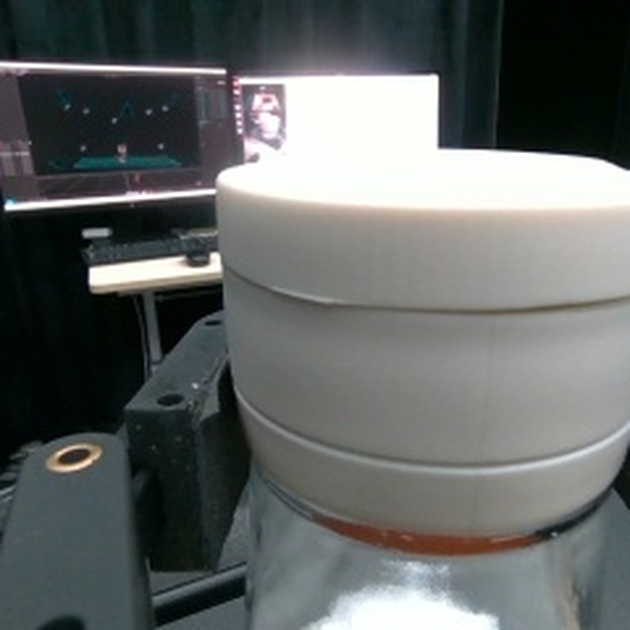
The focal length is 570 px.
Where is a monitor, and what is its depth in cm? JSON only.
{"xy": [108, 135], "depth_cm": 165.9}
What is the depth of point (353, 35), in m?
2.030
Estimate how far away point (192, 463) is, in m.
0.072
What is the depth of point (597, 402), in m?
0.062
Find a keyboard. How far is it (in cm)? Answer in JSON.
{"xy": [106, 253], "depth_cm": 155.4}
